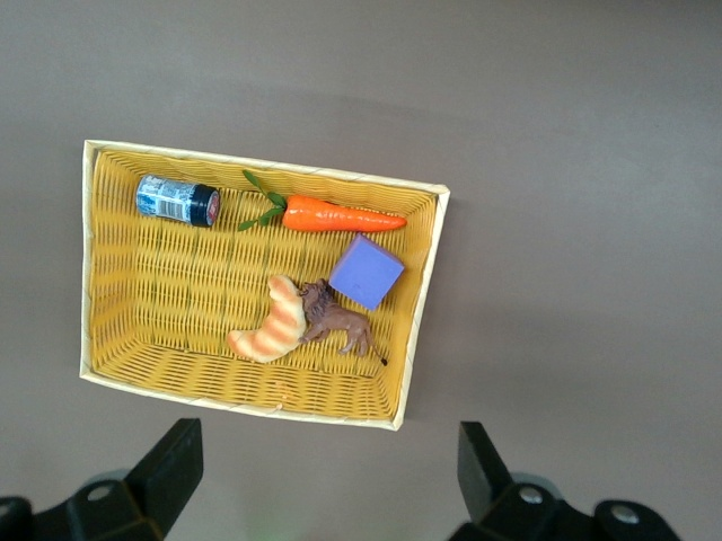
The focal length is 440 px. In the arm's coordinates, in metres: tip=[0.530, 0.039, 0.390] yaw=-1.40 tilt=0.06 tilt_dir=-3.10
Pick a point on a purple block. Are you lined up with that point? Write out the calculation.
Purple block: at (367, 269)
Where the gripper would land: (353, 273)
Offset right in the image ≈ 0.016 m
Offset up in the image ≈ 0.004 m
Image right, in the arm's axes = (cos(yaw), sin(yaw)) = (cos(-1.40), sin(-1.40)) = (0.170, -0.985)
Image up, in the arm's axes = (-sin(yaw), cos(yaw)) = (0.985, 0.170)
Move = offset right * image right + offset up * image up = 0.016 * (0.170, -0.985) + 0.004 * (0.985, 0.170) = (0.007, -0.015) m
Target = tip + move = (0.530, 0.039) + (0.007, -0.015) = (0.537, 0.024) m
Distance to move = sqrt(0.007^2 + (-0.015)^2) = 0.017 m
Lined up (within 0.02 m)? 0.017 < 0.02, so yes
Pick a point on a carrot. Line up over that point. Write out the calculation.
Carrot: at (305, 213)
Where the gripper would land: (353, 273)
Offset right in the image ≈ -0.055 m
Offset up in the image ≈ 0.066 m
Image right, in the arm's axes = (cos(yaw), sin(yaw)) = (cos(-1.40), sin(-1.40)) = (0.170, -0.985)
Image up, in the arm's axes = (-sin(yaw), cos(yaw)) = (0.985, 0.170)
Move = offset right * image right + offset up * image up = -0.055 * (0.170, -0.985) + 0.066 * (0.985, 0.170) = (0.056, 0.065) m
Target = tip + move = (0.530, 0.039) + (0.056, 0.065) = (0.586, 0.104) m
Distance to move = sqrt(0.056^2 + 0.065^2) = 0.086 m
Lined up to begin with (within 0.02 m)? 0.086 >= 0.02, so no
